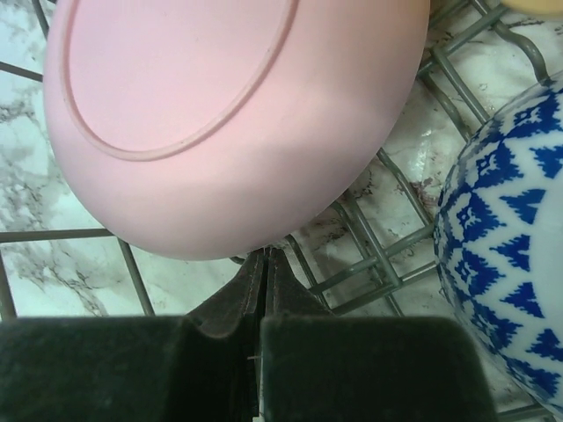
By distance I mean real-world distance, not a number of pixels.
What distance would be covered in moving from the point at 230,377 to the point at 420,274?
98 mm

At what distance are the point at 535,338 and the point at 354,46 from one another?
9.5 cm

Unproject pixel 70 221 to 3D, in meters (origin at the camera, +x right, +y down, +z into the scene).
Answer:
(-0.175, 0.006, 0.280)

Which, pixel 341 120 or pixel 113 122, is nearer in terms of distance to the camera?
pixel 341 120

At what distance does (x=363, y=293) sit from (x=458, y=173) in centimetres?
7.0

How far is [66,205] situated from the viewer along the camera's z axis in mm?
283

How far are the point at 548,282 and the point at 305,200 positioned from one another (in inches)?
2.84

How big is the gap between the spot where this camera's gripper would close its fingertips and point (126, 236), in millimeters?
64

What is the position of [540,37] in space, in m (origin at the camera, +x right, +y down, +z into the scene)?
(0.093, -0.064, 0.123)

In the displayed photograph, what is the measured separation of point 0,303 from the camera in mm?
127

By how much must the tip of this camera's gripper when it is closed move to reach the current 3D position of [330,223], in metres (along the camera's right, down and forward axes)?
(0.028, -0.015, 0.017)

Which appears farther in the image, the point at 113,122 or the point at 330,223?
the point at 330,223

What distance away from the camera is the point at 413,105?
0.146 meters

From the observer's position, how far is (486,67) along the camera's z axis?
5.20 inches

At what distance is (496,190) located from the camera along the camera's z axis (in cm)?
8.9

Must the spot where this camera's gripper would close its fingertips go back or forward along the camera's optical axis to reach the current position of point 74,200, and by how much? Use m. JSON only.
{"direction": "forward", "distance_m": 0.128}

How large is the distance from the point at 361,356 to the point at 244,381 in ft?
0.220

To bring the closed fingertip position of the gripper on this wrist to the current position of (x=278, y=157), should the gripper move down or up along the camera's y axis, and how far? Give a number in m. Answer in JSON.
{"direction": "up", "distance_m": 0.038}

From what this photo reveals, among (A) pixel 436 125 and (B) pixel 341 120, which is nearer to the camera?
(B) pixel 341 120

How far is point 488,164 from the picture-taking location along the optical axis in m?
0.094

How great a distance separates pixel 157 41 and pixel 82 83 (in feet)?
0.150

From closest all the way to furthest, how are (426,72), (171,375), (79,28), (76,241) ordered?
(171,375), (426,72), (79,28), (76,241)

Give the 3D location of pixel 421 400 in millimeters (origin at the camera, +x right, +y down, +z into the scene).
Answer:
(12, 16, 29)

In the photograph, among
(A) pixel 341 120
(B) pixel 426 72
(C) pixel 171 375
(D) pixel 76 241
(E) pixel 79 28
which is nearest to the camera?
(C) pixel 171 375

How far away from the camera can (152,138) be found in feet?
0.428

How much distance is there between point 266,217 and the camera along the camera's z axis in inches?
4.91

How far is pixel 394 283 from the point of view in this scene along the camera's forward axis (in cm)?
14.1
